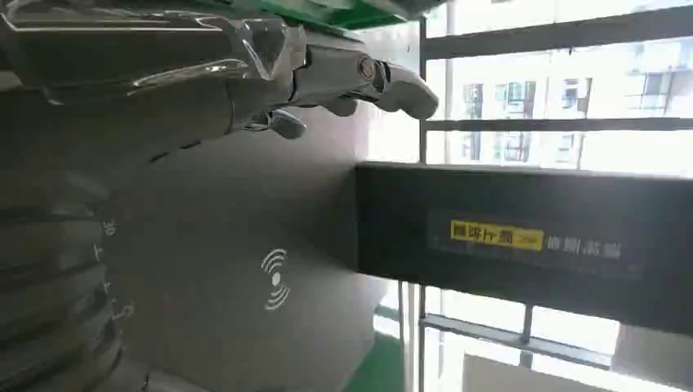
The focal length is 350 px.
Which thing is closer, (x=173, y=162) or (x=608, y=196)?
(x=173, y=162)

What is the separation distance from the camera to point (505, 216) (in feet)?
1.199

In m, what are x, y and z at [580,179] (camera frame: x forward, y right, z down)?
(0.330, 0.217, -0.018)

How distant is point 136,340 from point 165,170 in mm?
94

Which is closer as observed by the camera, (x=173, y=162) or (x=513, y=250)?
(x=173, y=162)

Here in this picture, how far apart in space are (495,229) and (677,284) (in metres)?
0.159

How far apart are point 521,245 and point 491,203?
53 mm

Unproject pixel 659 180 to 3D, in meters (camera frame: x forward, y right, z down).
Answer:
(0.304, 0.270, -0.015)

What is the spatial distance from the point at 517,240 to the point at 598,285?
0.274 feet

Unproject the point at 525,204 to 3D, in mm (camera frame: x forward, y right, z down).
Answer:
(355, 176, 7)

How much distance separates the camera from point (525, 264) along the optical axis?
1.196 feet

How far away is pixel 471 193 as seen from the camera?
0.378 metres

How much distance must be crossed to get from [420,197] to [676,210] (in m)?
0.229

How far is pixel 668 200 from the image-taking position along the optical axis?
0.303 m

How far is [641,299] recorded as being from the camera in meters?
0.325

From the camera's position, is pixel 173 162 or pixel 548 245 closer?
pixel 173 162

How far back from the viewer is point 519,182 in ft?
1.165

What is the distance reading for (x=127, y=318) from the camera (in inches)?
7.13

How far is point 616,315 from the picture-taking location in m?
0.337

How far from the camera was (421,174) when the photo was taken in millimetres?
401
